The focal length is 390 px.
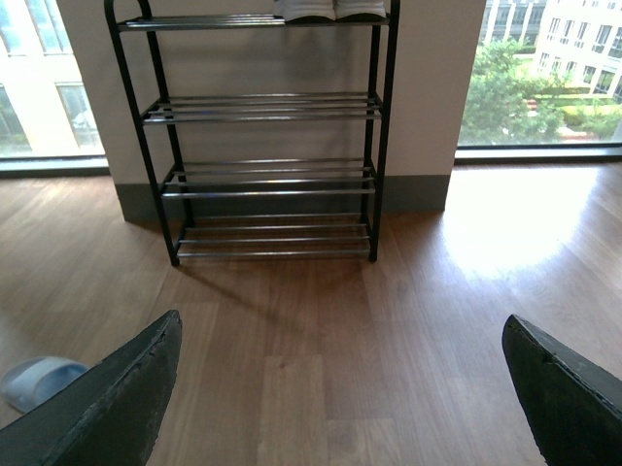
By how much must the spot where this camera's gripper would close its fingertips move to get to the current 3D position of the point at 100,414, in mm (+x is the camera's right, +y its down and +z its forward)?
(-44, 8, -35)

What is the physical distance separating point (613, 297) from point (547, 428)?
980 mm

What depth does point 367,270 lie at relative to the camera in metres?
0.933

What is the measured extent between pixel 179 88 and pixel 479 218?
885 millimetres

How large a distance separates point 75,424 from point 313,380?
25.93 inches

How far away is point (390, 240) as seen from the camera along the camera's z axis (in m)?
1.042

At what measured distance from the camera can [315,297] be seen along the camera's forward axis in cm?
85.6

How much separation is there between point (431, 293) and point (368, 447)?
383 millimetres

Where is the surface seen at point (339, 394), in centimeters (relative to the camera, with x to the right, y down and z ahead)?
(4.9, 26.7, 65.5)

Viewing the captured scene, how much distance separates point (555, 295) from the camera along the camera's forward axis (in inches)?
33.28

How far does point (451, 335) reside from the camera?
29.86 inches

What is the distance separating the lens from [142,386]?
3.06 inches

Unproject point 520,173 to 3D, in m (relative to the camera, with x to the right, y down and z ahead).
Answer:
(0.759, -0.233, 1.394)

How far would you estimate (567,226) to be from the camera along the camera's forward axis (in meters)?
1.084

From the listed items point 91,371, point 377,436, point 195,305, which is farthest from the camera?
point 195,305

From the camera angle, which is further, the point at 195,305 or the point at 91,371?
the point at 195,305

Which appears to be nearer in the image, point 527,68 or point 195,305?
point 195,305

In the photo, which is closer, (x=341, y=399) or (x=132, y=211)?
(x=341, y=399)

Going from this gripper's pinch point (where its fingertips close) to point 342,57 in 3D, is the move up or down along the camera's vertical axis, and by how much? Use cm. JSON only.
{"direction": "up", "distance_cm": 43.9}

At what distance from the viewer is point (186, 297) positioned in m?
0.855

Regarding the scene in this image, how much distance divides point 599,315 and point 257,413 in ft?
2.358

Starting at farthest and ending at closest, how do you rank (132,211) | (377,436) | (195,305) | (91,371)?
(132,211) > (195,305) > (377,436) > (91,371)

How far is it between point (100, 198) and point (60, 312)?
555 mm

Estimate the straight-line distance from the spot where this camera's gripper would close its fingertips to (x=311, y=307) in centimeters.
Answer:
74.0

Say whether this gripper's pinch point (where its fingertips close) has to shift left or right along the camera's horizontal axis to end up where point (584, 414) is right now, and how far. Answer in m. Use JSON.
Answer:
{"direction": "right", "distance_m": 0.043}

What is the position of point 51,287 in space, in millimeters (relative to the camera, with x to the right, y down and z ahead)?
(-594, 115, 877)

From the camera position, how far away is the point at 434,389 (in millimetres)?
659
